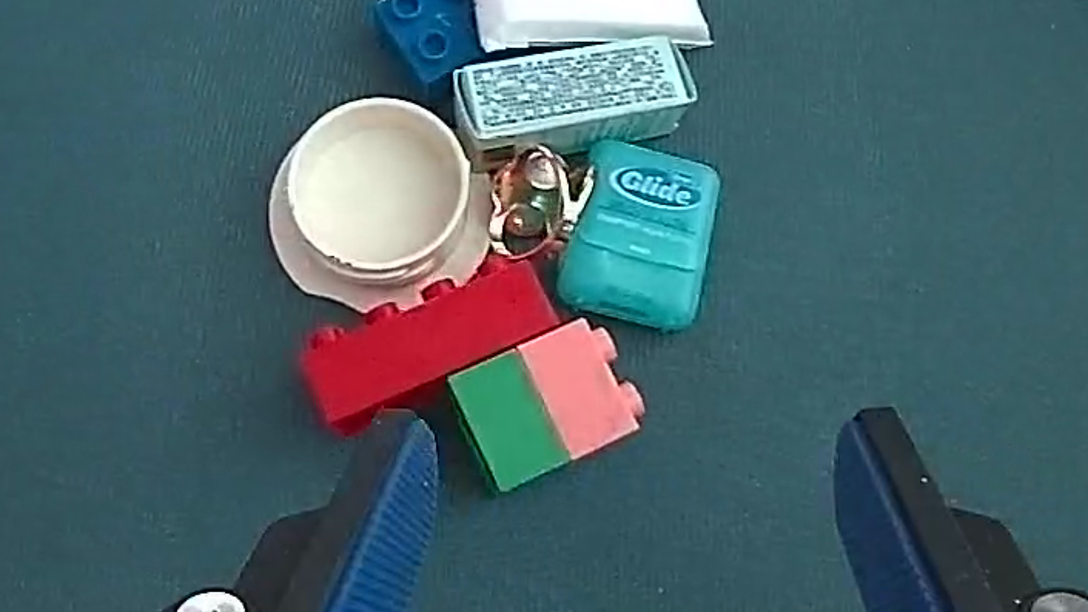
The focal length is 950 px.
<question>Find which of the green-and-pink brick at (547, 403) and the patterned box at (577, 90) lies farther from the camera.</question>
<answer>The patterned box is the farther one.</answer>
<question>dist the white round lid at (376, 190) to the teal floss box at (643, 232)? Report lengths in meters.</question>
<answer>~0.074 meters</answer>
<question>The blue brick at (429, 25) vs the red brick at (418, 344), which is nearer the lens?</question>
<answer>The red brick is nearer.</answer>
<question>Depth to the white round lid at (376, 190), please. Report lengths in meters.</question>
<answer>Estimated at 0.248 meters.</answer>
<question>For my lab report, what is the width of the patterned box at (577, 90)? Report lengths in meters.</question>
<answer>0.028 meters, roughly.</answer>
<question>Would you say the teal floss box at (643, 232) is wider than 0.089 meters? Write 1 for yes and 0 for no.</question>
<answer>0</answer>
